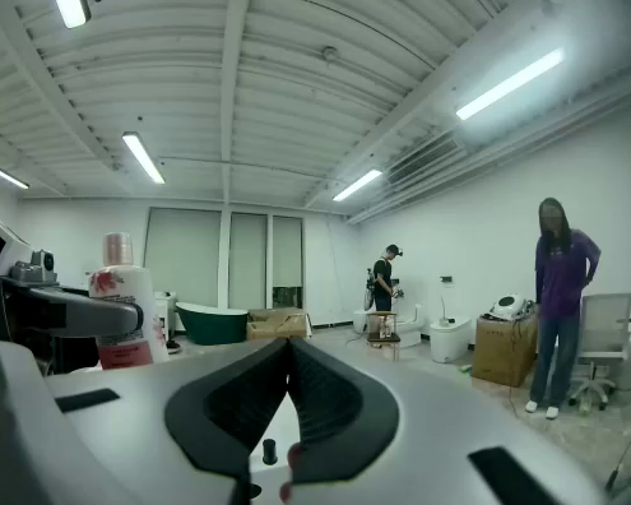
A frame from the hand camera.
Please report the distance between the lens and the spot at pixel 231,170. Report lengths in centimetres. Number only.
284.4
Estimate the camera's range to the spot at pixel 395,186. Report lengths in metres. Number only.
3.238
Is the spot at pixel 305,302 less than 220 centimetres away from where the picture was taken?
no
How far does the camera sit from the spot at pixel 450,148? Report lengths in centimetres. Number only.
203.9
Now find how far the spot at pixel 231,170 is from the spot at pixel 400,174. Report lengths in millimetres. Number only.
2740
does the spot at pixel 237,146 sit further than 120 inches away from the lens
no
